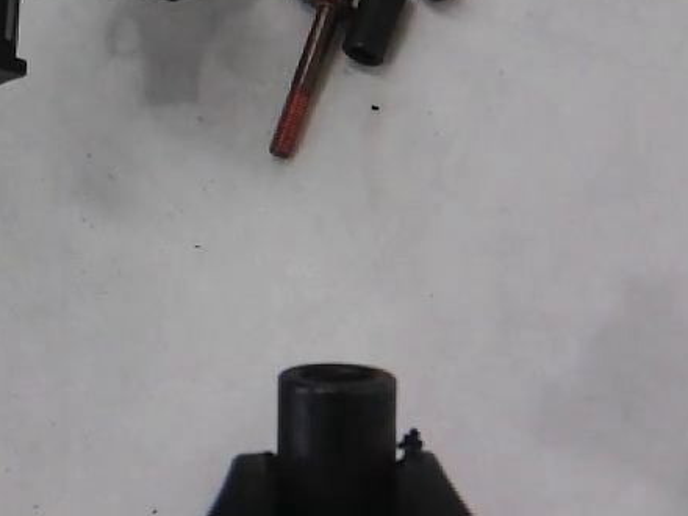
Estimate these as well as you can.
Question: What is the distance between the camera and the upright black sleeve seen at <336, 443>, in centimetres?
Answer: 10.2 centimetres, roughly.

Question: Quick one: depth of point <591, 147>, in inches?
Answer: That's 12.1 inches.

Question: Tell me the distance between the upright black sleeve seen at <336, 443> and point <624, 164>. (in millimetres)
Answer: 238 millimetres or so.

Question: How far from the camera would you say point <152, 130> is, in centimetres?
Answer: 33.3 centimetres from the camera.

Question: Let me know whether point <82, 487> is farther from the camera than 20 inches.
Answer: Nope

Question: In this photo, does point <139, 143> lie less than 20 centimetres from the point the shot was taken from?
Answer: Nope

